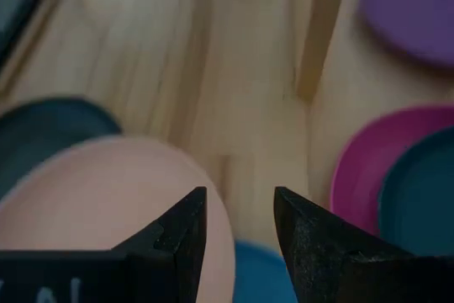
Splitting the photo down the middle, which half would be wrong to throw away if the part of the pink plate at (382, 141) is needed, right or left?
right

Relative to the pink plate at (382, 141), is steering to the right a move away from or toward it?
toward

